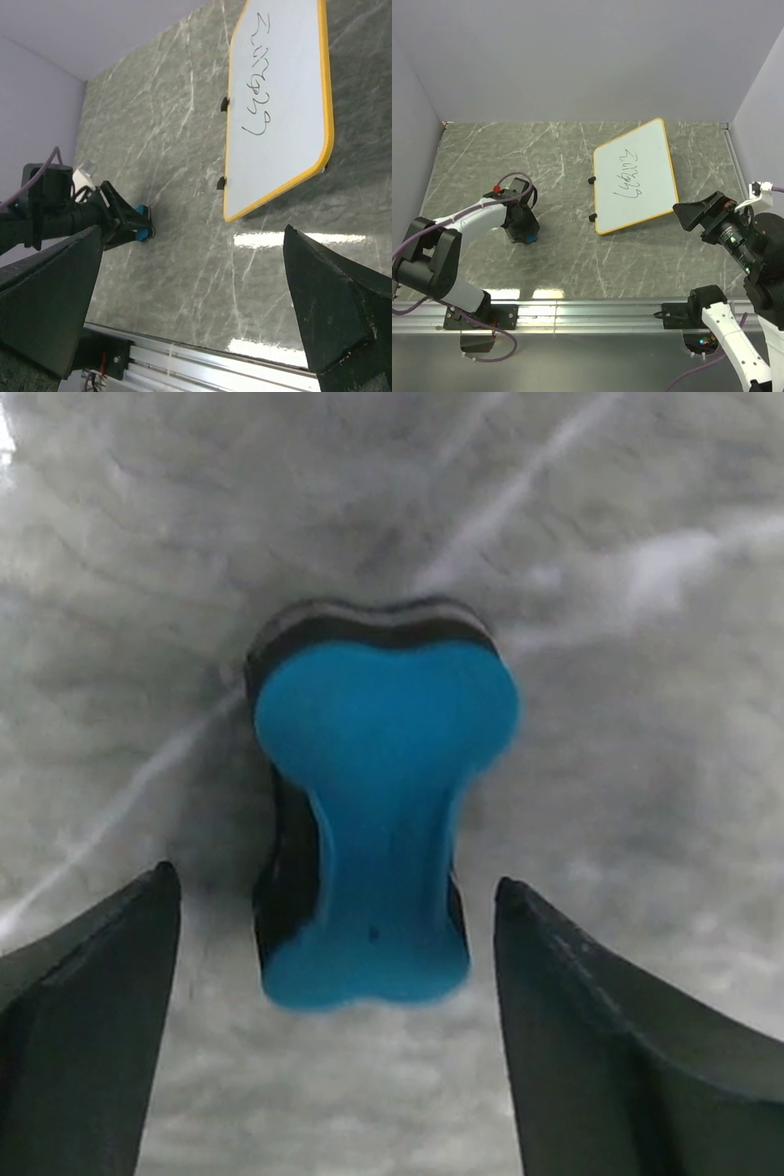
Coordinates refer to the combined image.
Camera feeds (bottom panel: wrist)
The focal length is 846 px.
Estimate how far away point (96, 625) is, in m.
0.13
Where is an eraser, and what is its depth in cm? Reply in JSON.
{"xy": [378, 813], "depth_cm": 12.6}
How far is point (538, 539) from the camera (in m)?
0.13
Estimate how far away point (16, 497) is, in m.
0.12
